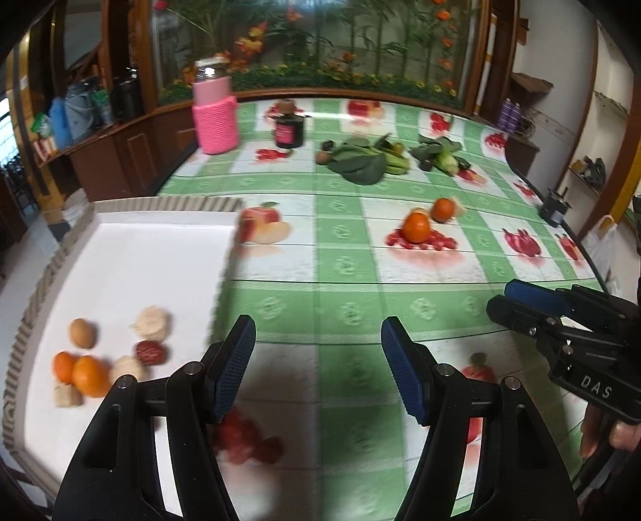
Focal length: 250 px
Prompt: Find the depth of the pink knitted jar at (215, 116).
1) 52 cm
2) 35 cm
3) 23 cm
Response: 2

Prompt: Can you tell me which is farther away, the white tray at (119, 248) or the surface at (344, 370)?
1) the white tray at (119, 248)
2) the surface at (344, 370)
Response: 1

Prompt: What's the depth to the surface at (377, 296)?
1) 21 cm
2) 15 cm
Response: 1

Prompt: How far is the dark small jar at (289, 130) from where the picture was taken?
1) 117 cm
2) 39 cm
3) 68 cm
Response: 2

